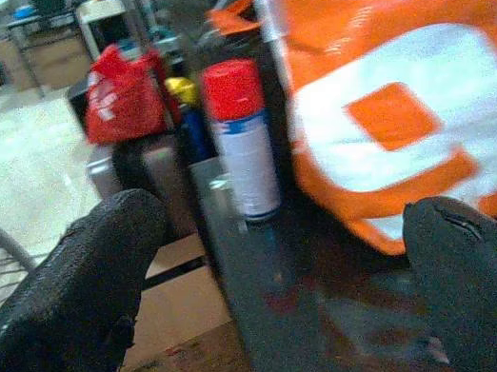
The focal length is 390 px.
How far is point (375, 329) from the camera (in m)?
0.32
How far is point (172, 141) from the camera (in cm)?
92.0
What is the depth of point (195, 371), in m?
0.81
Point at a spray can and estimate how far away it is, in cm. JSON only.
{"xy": [231, 83], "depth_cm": 36.6}
